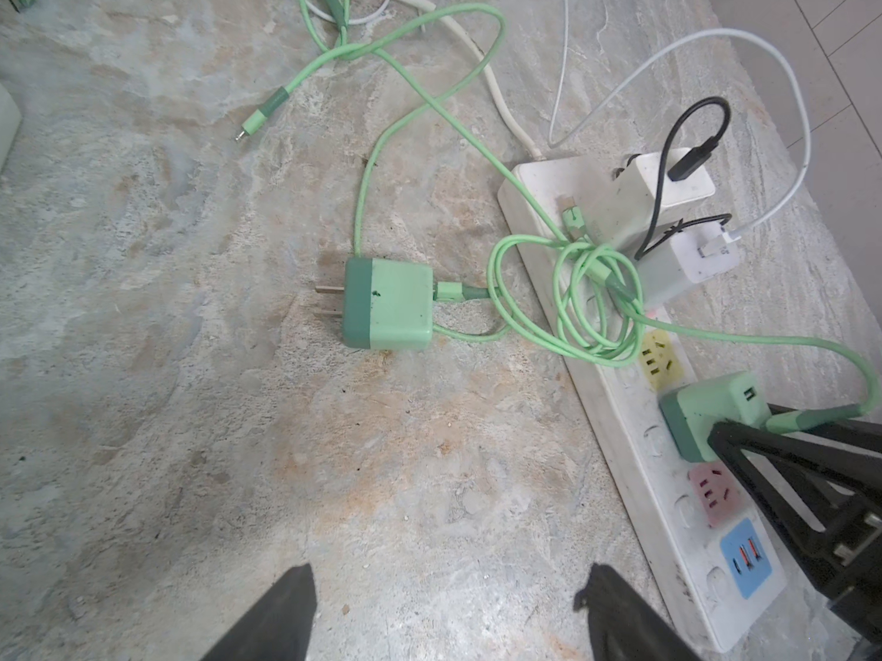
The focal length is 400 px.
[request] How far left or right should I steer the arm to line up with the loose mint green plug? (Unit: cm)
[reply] left by 3.3
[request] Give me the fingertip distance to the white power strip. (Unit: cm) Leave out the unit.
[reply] 18.8
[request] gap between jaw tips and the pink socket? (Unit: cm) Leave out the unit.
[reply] 24.0
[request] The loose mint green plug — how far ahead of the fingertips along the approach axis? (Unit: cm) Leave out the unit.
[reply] 12.3
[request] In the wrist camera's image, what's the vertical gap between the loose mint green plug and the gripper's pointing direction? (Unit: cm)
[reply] up by 1.9
